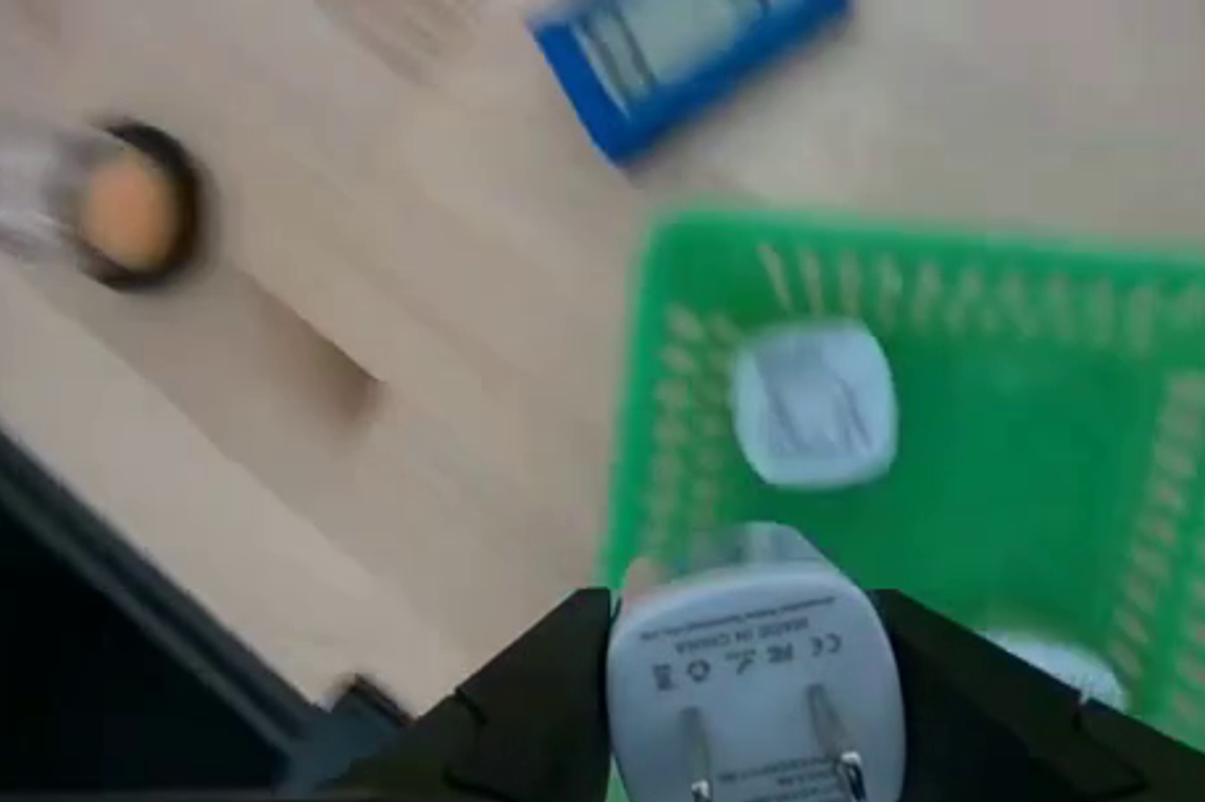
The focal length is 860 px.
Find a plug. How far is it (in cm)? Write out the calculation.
Pixel: (748, 690)
Edges: (612, 727), (899, 691)
Size in the image = √((899 − 612)² + (727 − 691)²) = 289 px
Actual size ≈ 2.8 cm
Depth = focal length × actual size ÷ size in the image = 860 × 2.8 ÷ 289 = 8.3 cm
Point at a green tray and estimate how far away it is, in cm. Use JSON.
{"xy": [1174, 422], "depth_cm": 17.9}
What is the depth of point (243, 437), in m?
0.241
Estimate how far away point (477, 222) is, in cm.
21.4
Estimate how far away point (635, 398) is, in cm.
15.3
